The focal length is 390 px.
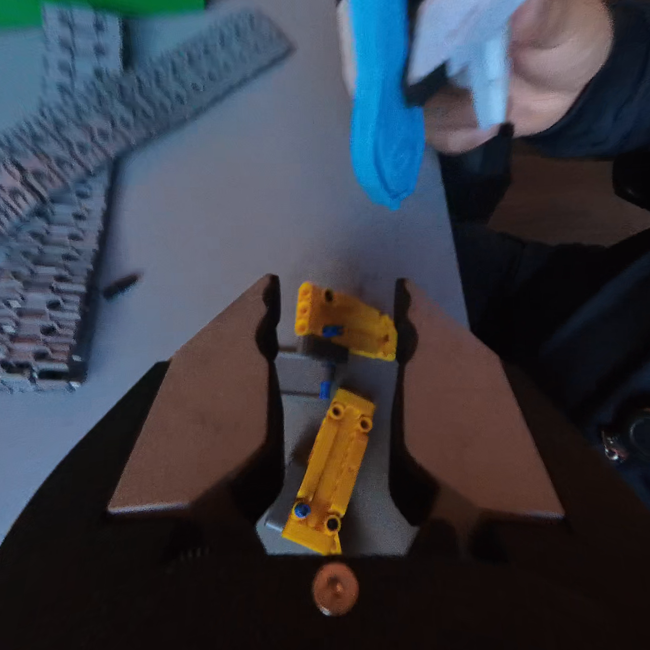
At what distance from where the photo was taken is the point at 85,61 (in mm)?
210

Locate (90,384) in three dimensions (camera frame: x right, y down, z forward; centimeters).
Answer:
(-11.1, 2.8, 19.0)

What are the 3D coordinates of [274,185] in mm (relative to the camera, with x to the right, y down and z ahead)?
(-29, -83, 228)

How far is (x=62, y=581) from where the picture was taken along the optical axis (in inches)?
2.21

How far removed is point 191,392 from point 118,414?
0.014m

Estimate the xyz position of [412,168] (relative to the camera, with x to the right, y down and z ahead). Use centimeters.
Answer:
(2.9, -5.3, 12.8)

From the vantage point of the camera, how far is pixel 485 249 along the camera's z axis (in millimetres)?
363

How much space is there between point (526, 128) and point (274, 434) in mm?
231

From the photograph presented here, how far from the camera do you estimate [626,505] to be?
0.204 feet

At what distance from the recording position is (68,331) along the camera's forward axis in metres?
0.176

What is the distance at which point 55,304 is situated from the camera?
0.590 ft

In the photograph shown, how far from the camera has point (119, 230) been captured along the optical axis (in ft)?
0.678

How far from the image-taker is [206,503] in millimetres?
65

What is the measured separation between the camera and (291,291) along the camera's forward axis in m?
0.218
